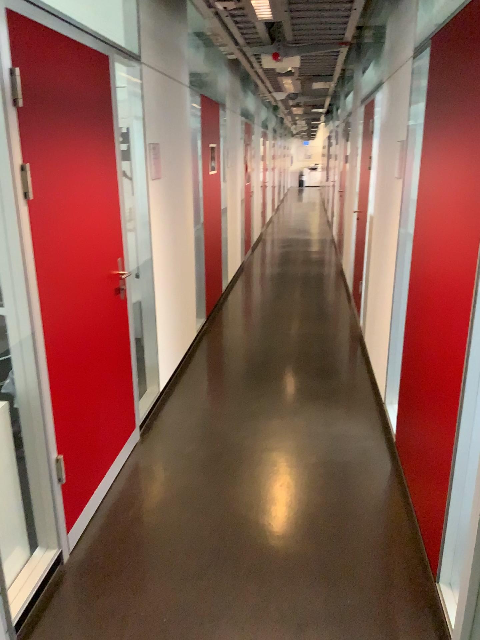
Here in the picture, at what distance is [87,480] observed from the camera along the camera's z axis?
2.48 metres

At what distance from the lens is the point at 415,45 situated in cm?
270

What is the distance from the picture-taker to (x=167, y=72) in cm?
364

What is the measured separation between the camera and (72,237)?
7.29 feet

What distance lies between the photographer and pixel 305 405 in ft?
11.9

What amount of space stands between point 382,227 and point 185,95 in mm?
1750

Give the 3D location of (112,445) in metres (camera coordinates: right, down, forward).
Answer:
(-0.66, 0.69, 2.80)

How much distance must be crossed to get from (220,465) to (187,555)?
2.30 ft

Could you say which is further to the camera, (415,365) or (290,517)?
(290,517)

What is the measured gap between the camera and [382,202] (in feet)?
11.4

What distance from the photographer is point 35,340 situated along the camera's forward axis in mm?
1996

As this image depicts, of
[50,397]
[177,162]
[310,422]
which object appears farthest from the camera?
[177,162]

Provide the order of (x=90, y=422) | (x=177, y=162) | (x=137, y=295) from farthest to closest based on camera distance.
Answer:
(x=177, y=162) > (x=137, y=295) > (x=90, y=422)

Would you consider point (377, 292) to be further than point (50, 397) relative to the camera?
Yes

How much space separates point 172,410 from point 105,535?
48.5 inches

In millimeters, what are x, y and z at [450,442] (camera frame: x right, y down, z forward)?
(771, 473, 1949)

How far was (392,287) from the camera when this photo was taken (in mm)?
3189

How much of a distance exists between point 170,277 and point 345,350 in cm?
171

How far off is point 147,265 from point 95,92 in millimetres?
1083

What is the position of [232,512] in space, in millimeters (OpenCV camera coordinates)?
(-31, 954, 2551)

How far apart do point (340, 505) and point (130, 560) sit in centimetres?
102

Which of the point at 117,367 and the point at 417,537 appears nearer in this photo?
the point at 417,537

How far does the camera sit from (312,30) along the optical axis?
330 centimetres
